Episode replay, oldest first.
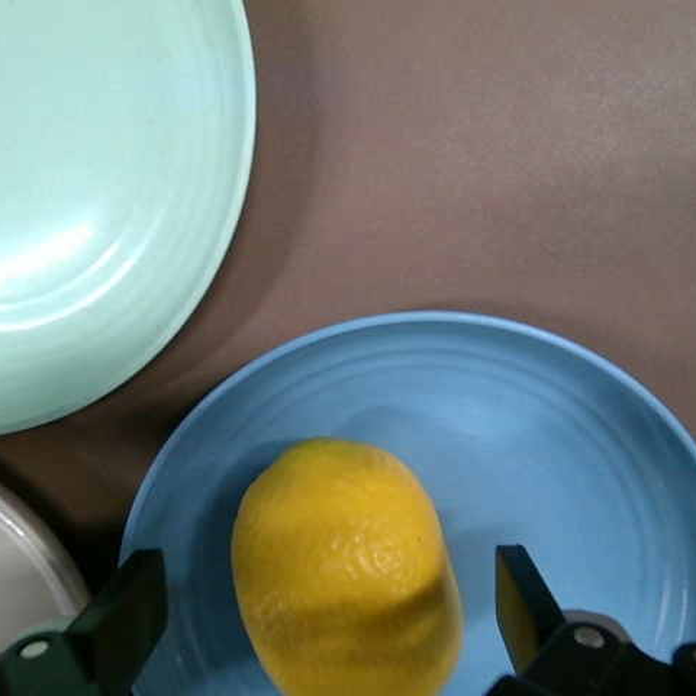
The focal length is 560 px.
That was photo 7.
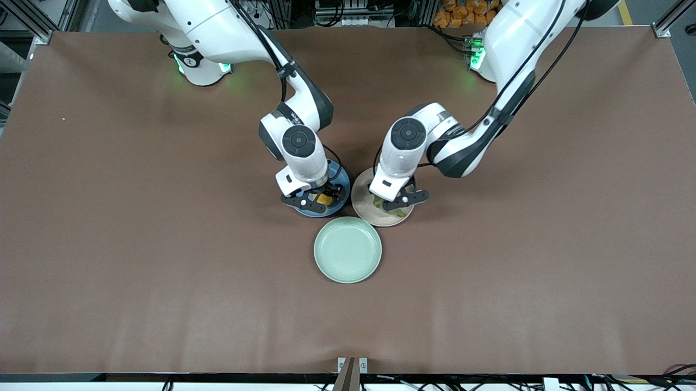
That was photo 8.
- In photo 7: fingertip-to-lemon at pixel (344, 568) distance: 3.3 cm.
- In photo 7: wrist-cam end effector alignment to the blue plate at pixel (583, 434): Right by 7.8 cm, up by 3.2 cm.
